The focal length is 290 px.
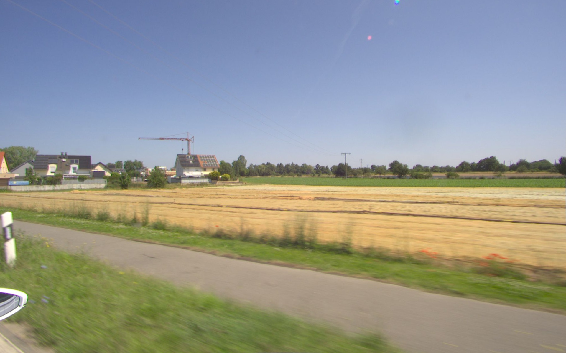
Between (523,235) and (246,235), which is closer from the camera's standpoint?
(246,235)

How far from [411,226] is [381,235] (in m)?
2.49

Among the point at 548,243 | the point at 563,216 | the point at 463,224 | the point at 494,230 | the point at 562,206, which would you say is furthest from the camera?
the point at 562,206

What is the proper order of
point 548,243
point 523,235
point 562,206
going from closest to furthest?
point 548,243 < point 523,235 < point 562,206

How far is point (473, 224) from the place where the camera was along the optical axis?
510 inches

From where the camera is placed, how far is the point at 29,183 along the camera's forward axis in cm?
7872

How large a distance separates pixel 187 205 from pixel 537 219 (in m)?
22.6

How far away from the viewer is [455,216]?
600 inches

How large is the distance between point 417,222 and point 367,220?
2.36 meters

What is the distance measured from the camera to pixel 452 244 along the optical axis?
30.7 ft

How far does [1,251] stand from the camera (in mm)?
5235

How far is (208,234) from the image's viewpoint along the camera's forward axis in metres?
10.1

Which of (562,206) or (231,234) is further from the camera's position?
(562,206)

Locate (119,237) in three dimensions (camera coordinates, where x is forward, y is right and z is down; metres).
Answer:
(10.02, -5.69, 1.86)

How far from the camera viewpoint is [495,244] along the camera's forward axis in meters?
9.02

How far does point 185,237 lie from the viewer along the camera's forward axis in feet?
31.3

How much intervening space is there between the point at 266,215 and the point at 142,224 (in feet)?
22.1

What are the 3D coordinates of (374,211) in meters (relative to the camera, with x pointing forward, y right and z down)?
(18.27, 5.74, 1.77)

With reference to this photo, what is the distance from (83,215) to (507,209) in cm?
2520

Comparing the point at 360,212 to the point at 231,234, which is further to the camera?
the point at 360,212

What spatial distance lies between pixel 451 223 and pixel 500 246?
450 centimetres

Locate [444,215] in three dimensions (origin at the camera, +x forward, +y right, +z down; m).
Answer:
(15.54, 8.64, 1.74)

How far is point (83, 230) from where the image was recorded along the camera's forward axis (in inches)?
452
